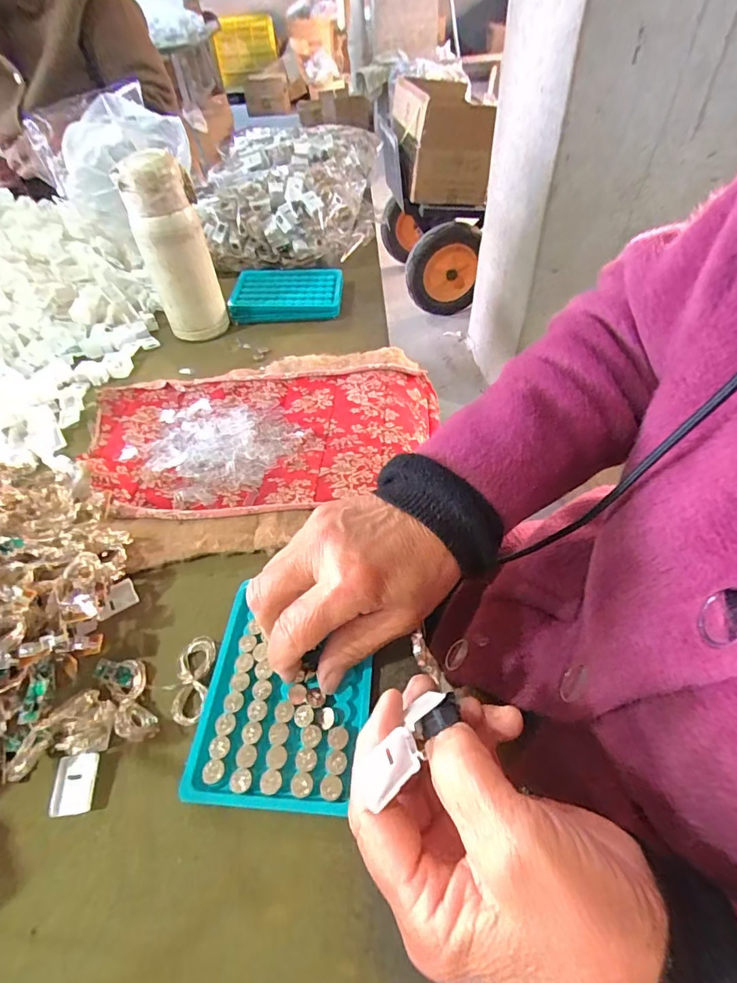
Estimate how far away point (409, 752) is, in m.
0.191
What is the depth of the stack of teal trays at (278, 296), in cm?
58.7
